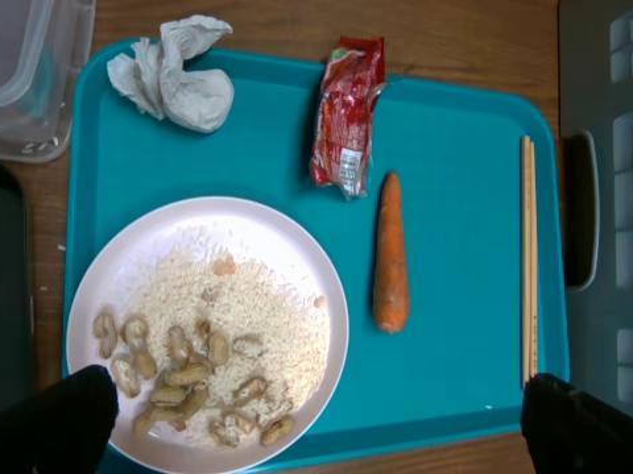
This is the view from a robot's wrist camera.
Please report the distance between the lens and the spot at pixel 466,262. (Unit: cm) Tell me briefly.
Around 38.3 centimeters.
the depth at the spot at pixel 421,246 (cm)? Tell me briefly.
About 37.0 centimeters from the camera.
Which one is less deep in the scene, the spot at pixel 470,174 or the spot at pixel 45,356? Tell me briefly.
I'd say the spot at pixel 45,356.
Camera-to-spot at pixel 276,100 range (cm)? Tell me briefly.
Its depth is about 34.1 centimeters.
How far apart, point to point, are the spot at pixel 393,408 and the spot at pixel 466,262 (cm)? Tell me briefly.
Just about 14.2 centimeters.
